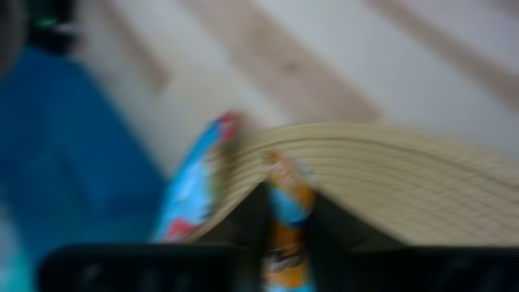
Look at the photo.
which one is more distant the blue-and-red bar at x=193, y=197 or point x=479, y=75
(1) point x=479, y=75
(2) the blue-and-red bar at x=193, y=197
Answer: 2
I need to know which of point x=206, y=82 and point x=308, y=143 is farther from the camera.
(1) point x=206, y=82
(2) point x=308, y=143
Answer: 1
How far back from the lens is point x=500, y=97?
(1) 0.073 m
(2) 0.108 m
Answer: 2
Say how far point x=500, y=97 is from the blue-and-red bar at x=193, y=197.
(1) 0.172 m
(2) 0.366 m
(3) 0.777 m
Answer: 1
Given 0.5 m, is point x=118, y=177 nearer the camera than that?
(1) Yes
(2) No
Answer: 1
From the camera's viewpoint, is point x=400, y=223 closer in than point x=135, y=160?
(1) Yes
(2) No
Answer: 1
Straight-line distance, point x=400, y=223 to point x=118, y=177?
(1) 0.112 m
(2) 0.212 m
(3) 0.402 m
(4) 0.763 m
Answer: 2
